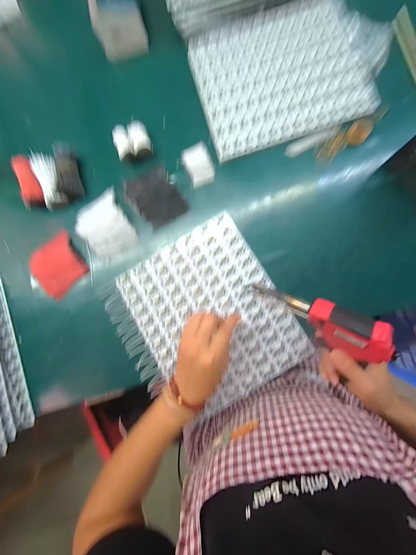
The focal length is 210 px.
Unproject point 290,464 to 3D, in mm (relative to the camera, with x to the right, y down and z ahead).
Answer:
(83, 185, 209)

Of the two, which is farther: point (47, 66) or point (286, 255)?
point (47, 66)

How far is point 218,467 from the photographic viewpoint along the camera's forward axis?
238 mm

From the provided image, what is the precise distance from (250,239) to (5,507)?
1.458 metres

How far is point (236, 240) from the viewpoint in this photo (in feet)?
1.247

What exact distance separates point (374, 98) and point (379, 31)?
0.131m

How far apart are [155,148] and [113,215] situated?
160 mm

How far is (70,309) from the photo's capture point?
407 mm

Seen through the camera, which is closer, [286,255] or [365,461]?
[365,461]

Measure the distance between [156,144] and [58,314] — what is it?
1.261 feet

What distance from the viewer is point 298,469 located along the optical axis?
0.202 m

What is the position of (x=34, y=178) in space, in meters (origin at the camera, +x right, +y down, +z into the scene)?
(-0.333, -0.193, 0.410)

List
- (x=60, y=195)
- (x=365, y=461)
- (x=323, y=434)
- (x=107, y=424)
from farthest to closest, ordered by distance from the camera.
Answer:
(x=107, y=424) → (x=60, y=195) → (x=323, y=434) → (x=365, y=461)

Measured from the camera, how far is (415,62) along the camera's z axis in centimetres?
35.4

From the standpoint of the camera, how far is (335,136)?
14.44 inches

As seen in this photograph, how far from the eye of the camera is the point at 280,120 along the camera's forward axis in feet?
1.224

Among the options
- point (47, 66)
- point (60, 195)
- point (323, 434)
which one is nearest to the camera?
point (323, 434)

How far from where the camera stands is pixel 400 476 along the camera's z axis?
0.594 ft

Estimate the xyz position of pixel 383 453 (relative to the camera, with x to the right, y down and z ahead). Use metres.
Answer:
(0.174, 0.173, 0.203)

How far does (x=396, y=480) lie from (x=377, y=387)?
90mm

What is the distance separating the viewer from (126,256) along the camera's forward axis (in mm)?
400

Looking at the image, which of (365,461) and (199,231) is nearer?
(365,461)

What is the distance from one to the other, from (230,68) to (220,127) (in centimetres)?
12.0
